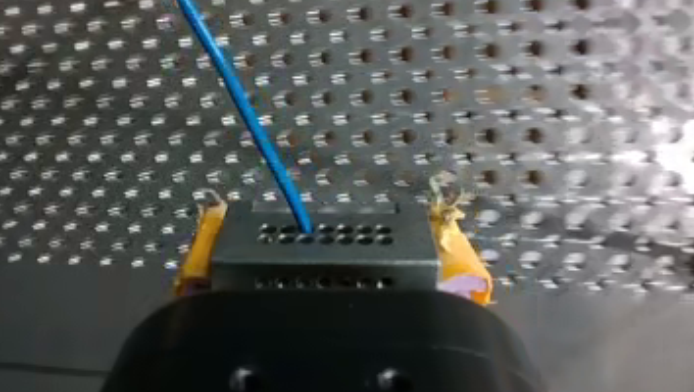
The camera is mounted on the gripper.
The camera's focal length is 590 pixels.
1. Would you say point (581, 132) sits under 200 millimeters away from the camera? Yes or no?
no
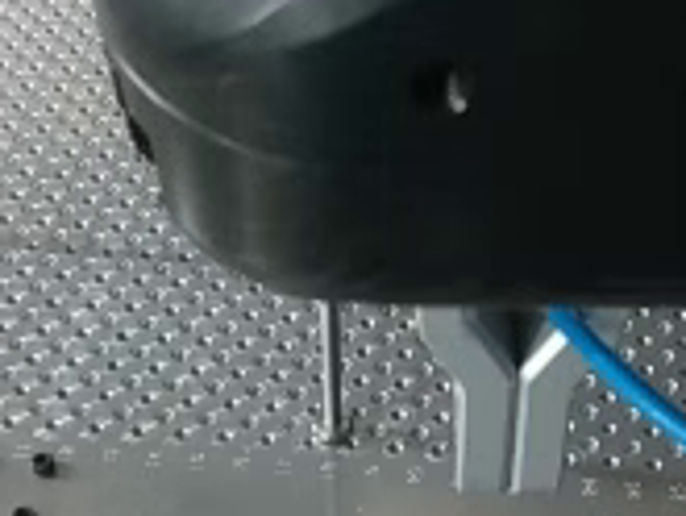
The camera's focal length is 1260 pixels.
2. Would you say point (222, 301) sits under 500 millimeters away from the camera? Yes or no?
no
